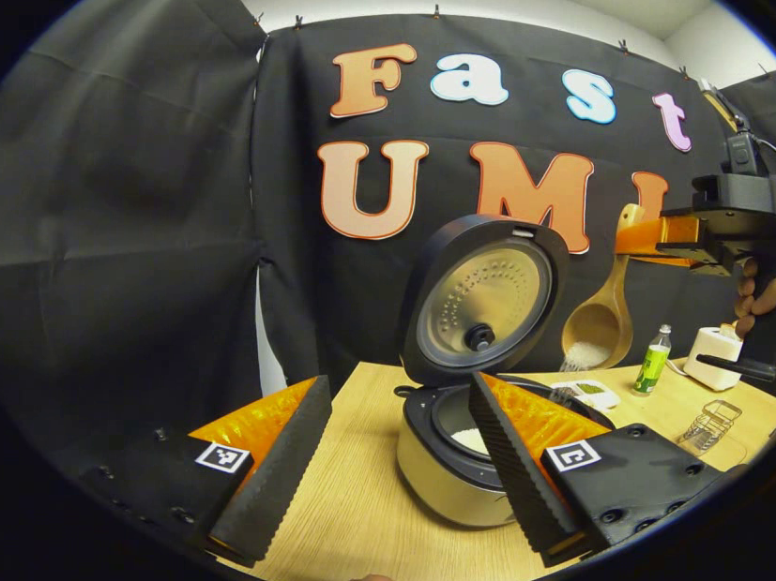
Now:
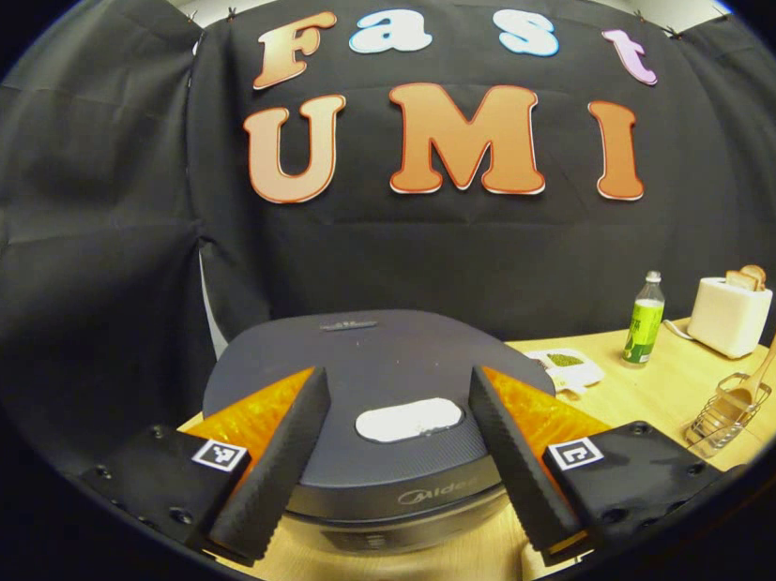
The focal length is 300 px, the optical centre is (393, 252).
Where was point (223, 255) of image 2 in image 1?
[281, 277]
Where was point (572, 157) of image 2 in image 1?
[613, 223]
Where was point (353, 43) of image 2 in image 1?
[434, 86]
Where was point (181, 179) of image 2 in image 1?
[244, 198]
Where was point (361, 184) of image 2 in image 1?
[434, 229]
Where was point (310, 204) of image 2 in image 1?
[383, 243]
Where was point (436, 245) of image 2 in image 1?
hidden
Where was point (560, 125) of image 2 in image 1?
[608, 193]
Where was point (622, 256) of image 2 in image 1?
[639, 308]
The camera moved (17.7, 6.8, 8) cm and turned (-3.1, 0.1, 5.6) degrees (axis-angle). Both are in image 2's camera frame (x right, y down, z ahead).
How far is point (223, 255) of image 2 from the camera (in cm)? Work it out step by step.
Same point in image 1: (281, 277)
Lens distortion: too large to triangulate
Depth by eye ≈ 83.0 cm
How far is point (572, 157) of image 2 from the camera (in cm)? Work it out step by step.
Same point in image 1: (613, 223)
Lens distortion: too large to triangulate
Depth by eye ≈ 59.9 cm
